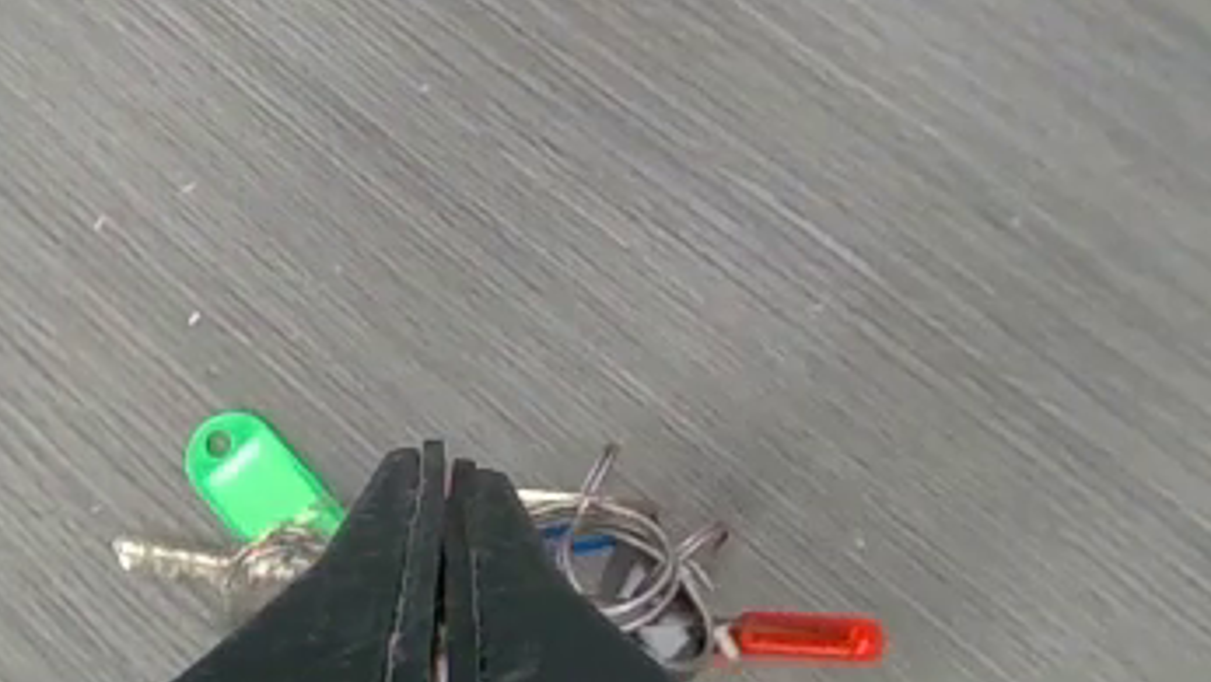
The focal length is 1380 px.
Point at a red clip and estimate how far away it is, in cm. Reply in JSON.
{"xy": [824, 638], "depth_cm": 29.2}
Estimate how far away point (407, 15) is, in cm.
33.4
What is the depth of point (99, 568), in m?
0.312
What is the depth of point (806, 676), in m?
0.291
